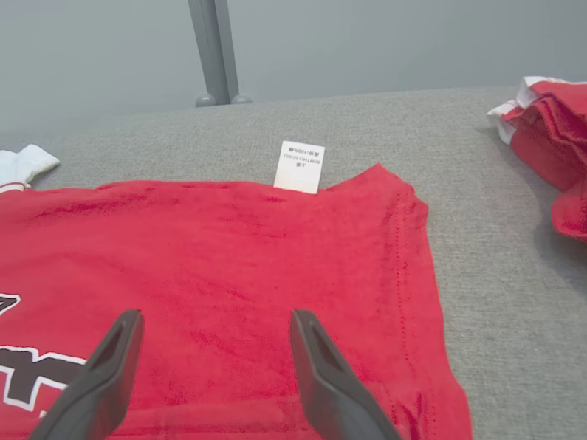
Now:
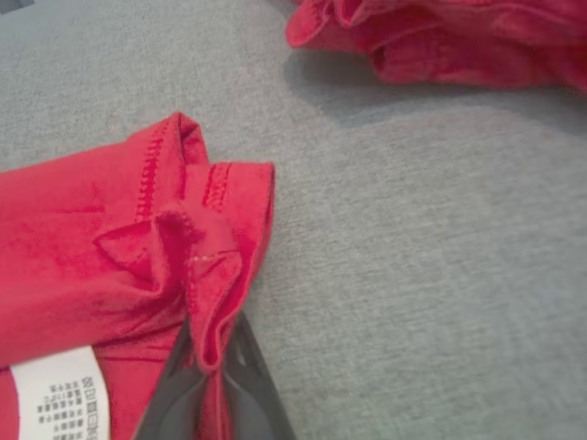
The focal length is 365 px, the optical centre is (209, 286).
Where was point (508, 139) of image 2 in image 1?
out of view
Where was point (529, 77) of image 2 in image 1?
out of view
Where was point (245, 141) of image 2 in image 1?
[503, 293]
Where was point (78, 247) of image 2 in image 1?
[377, 350]
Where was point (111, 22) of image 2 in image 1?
[363, 148]
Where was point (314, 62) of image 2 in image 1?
[562, 237]
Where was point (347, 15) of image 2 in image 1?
out of view
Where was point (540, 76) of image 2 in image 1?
out of view
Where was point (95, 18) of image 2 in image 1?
[346, 141]
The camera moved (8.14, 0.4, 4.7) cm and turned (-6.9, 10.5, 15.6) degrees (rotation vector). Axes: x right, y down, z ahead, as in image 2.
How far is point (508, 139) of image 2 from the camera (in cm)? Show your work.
In image 1: out of view, so can't triangulate
Depth ~ 11.6 cm
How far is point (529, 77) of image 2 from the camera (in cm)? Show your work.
In image 1: out of view, so can't triangulate
Depth ~ 12.0 cm
